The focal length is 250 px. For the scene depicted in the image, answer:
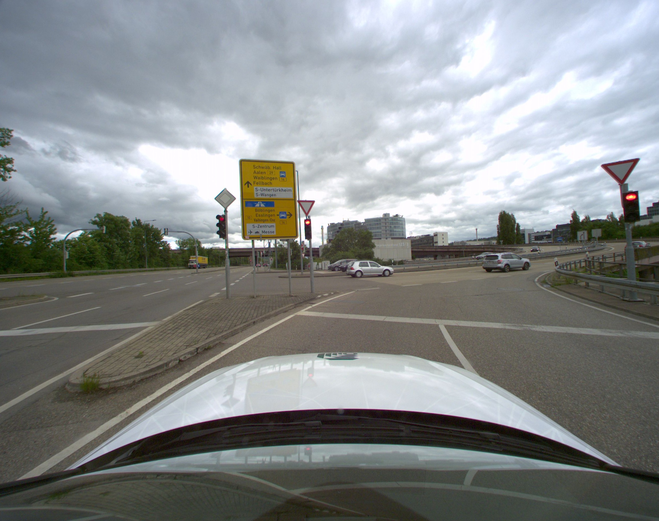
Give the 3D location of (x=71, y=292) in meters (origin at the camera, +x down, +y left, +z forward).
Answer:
(1.80, 14.15, 13.29)

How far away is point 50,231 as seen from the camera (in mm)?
30132

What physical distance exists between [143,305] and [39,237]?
35.5 metres

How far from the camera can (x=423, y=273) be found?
23.7m

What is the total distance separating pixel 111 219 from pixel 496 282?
54974 mm

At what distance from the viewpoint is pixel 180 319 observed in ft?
19.7

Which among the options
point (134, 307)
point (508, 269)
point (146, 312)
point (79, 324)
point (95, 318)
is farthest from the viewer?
point (508, 269)

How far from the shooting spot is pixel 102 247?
131ft

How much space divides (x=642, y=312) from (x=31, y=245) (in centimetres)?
4814

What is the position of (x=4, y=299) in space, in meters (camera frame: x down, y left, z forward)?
(1.67, 13.87, 10.38)

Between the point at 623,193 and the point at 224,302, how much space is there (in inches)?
512

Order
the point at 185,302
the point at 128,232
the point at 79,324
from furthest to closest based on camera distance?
1. the point at 128,232
2. the point at 185,302
3. the point at 79,324

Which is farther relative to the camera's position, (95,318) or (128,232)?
(128,232)

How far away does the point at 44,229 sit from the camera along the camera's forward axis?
30.7 metres

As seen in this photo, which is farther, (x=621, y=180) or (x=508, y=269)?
(x=508, y=269)

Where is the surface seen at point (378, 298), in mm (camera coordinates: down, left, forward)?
(1512, -1724, 9641)

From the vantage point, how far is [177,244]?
78851 mm

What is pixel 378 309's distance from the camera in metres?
7.34

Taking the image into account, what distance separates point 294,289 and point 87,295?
10.1 metres

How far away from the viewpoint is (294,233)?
1039cm

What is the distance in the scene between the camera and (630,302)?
7.19 metres

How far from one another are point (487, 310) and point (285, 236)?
24.8 ft

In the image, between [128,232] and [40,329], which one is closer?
[40,329]
